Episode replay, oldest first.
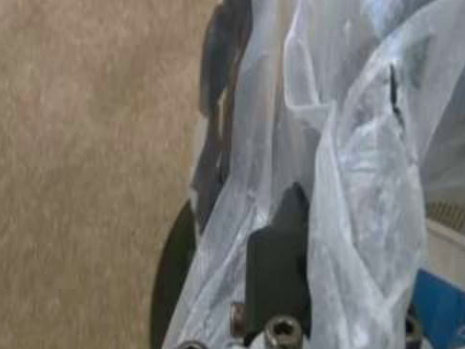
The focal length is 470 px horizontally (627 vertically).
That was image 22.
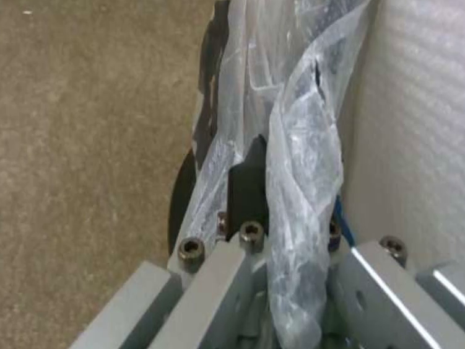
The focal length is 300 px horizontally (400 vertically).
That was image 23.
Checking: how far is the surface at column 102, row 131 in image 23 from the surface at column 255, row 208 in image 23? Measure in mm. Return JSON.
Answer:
{"result_mm": 270}
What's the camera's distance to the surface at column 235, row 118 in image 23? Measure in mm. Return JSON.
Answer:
{"result_mm": 154}
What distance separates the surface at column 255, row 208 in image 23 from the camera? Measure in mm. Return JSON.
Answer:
{"result_mm": 117}
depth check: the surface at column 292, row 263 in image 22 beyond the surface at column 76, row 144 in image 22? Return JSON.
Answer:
{"result": false}
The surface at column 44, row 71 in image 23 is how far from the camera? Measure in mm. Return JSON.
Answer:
{"result_mm": 340}
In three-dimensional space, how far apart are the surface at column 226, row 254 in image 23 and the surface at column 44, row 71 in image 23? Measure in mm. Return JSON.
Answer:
{"result_mm": 343}
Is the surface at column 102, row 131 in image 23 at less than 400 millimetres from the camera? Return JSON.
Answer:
{"result": true}
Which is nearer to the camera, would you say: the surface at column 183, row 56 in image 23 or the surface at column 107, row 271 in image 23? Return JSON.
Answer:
{"result": "surface at column 107, row 271 in image 23"}
